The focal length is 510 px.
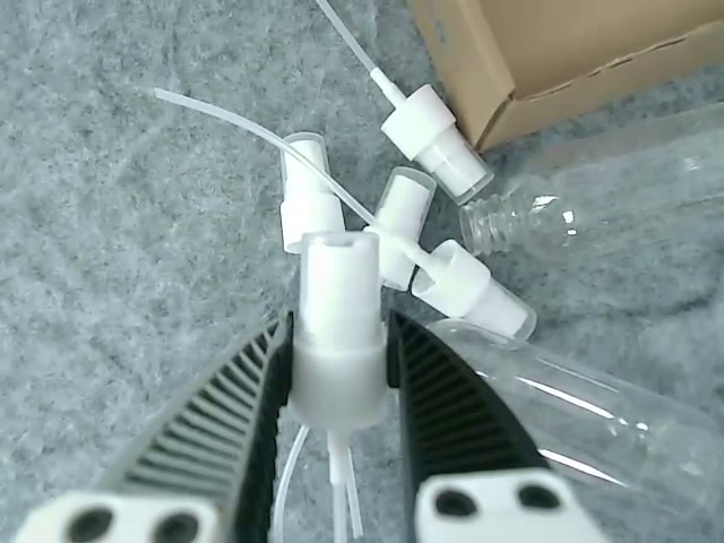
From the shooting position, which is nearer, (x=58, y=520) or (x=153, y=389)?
(x=58, y=520)

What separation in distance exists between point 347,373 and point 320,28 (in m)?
0.131

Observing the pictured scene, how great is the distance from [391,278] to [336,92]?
7.4cm

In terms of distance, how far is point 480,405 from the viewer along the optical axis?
0.326ft

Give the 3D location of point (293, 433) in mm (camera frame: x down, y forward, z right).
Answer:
(55, 181, -24)

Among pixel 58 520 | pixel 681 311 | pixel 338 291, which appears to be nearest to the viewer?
pixel 58 520

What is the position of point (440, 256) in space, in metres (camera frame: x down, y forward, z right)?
(-0.007, 0.165, 0.026)

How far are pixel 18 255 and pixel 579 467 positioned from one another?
21.6 centimetres

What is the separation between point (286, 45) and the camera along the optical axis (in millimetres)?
188

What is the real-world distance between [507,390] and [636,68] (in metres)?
0.109

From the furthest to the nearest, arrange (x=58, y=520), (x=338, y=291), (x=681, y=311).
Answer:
(x=681, y=311) → (x=338, y=291) → (x=58, y=520)

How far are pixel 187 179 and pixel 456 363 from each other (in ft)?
0.416

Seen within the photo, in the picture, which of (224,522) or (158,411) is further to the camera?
(158,411)

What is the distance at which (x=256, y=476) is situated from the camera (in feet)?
0.287

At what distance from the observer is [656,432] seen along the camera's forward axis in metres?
0.173

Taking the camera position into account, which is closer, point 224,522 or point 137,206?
point 224,522

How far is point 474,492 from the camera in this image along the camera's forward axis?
77 millimetres

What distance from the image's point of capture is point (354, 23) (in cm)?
18.7

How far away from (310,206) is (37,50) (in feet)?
0.416

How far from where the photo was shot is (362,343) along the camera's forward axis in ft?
0.413

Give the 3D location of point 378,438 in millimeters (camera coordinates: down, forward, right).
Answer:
(56, 179, 6)

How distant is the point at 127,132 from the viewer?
19.1 cm

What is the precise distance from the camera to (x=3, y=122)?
19.5cm
